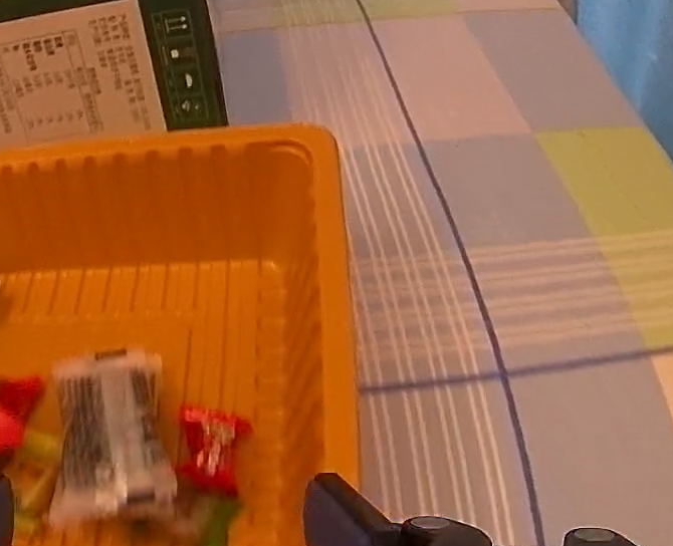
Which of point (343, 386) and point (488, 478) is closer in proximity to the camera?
point (343, 386)

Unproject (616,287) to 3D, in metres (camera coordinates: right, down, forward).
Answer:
(0.145, 0.006, 0.368)

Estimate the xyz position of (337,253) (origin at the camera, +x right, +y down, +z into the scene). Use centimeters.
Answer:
(0.0, -0.8, 29.4)

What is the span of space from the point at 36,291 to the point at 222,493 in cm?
15.7

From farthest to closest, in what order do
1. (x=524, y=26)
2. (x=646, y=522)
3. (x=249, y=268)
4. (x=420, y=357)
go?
(x=524, y=26) > (x=249, y=268) > (x=420, y=357) > (x=646, y=522)

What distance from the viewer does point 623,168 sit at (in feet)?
1.424

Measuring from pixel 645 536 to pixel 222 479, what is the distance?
17.6cm

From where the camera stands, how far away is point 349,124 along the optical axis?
46.8 cm

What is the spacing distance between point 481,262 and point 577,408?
0.095 m

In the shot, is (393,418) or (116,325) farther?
(116,325)

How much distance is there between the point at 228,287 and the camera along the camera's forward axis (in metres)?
0.366

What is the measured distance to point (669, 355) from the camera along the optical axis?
0.339m

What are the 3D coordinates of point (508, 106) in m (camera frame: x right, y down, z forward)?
(0.116, -0.107, 0.478)

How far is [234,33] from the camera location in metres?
0.565

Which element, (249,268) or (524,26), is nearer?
(249,268)

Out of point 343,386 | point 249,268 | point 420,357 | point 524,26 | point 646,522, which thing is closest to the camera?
point 343,386

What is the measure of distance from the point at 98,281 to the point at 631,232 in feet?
0.943

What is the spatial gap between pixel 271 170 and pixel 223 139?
0.026m

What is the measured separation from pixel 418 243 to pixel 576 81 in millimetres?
207

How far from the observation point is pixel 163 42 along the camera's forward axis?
0.391m

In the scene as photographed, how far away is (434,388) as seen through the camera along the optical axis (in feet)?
1.084

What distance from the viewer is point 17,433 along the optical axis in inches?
10.74

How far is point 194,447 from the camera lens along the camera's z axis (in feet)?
0.975
